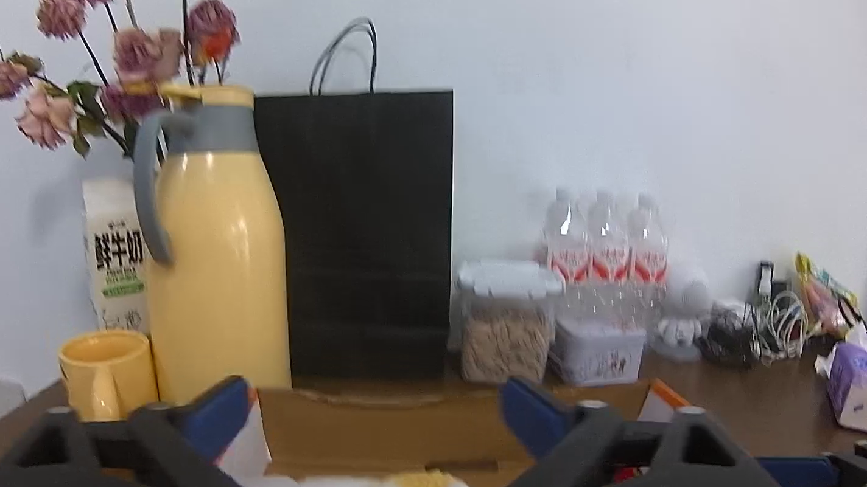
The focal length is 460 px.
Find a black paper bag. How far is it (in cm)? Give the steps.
Location: (361, 165)
Endpoints: (354, 94), (354, 376)
Apparent size = 376 - 94 = 282 px
Physical size ≈ 32.3 cm
Depth = focal length · physical size / apparent size = 460 · 32.3 / 282 = 52.7 cm
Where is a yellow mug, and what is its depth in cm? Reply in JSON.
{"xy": [107, 368], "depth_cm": 33.3}
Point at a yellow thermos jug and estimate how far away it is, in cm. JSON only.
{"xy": [209, 221], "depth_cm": 36.2}
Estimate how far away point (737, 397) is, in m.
0.408
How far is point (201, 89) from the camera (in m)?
0.359
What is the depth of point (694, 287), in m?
0.528
